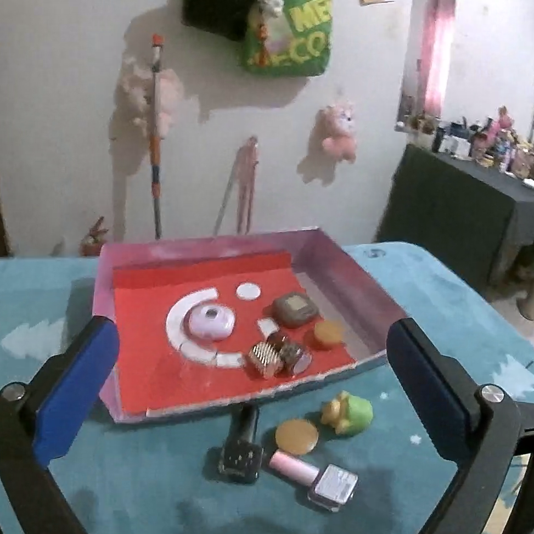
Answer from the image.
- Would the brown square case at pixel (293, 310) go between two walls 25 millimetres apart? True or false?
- false
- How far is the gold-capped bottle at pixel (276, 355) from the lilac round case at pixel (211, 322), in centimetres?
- Close to 8.1 centimetres.
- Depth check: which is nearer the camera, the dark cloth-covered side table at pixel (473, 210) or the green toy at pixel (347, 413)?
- The green toy sits closer.
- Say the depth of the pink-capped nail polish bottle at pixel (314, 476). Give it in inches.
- The depth is 8.4 inches.
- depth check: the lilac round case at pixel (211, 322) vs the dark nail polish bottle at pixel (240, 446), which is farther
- The lilac round case is the farther one.
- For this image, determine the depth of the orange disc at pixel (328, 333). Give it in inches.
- Maybe 14.5 inches.
